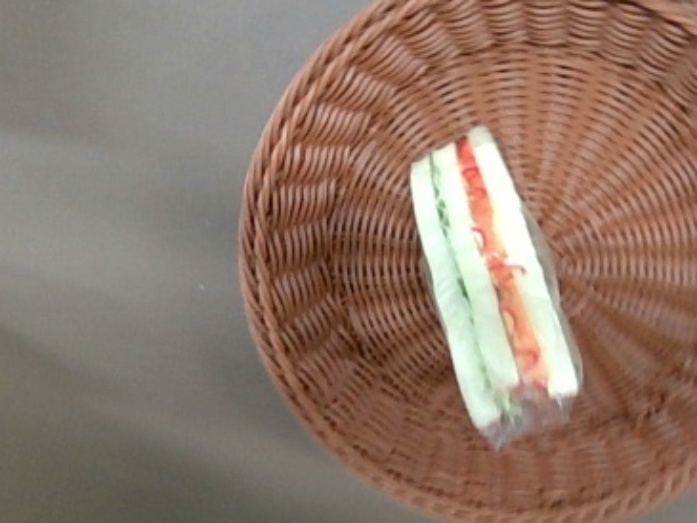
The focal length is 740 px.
(1) please estimate depth for the surface at <562, 249>
Solution: around 15.3 inches
(2) Relative to the camera, is the surface at <495, 111> nearer than the surface at <550, 382>?
Solution: no
(3) Report the point-to-point distance between the surface at <495, 111> and the surface at <526, 453>.
Solution: around 7.5 inches
(4) How much distance separates the camera from the surface at <338, 336>?
Solution: around 16.7 inches
(5) Give the 3D distance separating the surface at <562, 249> and the surface at <338, 336>.
Solution: around 5.3 inches
(6) What is the distance between the camera and the surface at <136, 197>?
Solution: around 17.6 inches
